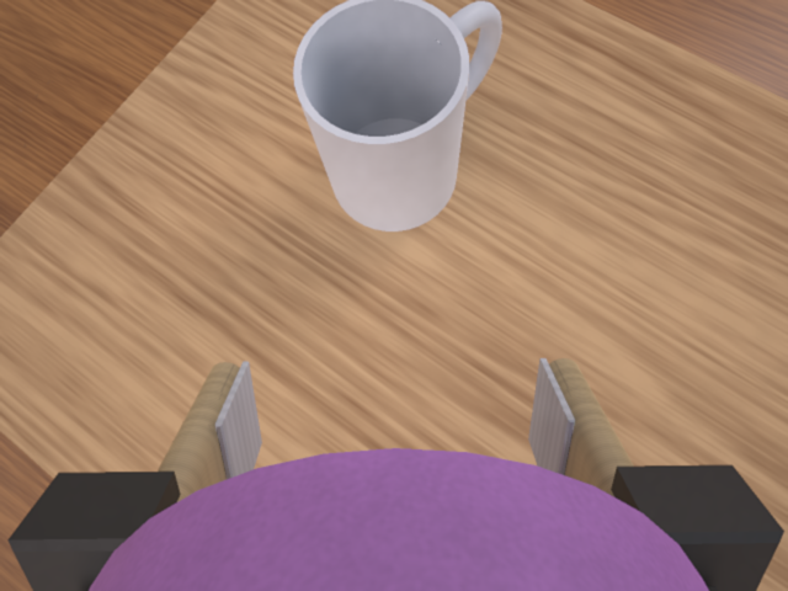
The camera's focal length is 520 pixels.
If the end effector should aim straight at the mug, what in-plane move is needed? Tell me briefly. 0.0 cm left and 4.6 cm up, then it's aligned.
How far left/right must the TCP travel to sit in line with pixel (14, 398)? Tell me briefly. Roughly 18.8 cm left.
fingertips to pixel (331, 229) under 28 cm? yep
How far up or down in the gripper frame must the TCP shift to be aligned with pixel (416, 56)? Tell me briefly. Move 6.4 cm up.
